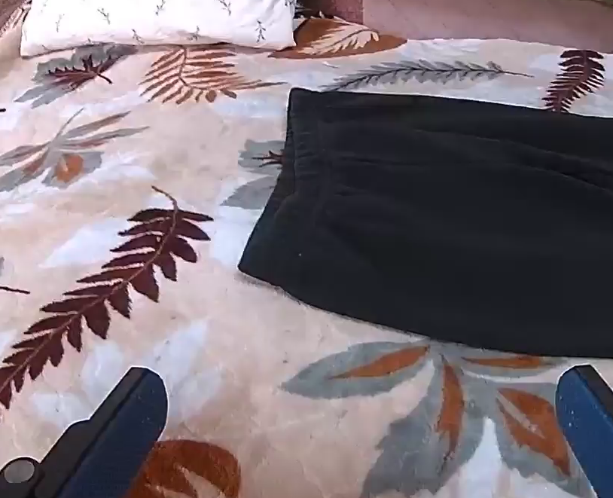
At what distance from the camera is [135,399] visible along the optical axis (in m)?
0.098

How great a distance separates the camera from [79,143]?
390 mm

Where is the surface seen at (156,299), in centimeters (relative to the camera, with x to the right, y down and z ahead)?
(-8.8, 2.9, 25.9)

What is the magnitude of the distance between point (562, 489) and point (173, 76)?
505mm

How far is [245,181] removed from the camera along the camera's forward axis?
1.102ft

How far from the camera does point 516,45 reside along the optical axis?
50.3cm

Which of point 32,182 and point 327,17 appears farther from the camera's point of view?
point 327,17

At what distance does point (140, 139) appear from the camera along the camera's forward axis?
384mm

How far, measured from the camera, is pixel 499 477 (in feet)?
0.578

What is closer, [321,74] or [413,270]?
[413,270]

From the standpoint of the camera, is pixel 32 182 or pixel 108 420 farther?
pixel 32 182

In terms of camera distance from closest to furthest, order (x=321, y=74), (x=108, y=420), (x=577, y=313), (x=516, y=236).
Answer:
1. (x=108, y=420)
2. (x=577, y=313)
3. (x=516, y=236)
4. (x=321, y=74)

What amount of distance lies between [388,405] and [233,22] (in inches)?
17.44

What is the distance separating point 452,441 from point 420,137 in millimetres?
222

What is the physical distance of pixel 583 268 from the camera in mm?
249

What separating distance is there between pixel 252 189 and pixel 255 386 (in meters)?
0.155

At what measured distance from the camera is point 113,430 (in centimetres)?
8.6

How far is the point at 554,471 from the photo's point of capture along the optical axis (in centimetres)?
17.3

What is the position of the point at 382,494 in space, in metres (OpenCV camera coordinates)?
(0.030, 0.105, 0.177)

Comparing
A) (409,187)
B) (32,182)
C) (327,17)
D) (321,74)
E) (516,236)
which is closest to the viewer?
(516,236)

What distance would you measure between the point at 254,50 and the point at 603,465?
52.9cm

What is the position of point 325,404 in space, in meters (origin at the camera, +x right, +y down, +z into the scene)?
(0.008, 0.074, 0.212)

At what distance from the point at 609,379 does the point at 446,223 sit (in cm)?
13.6
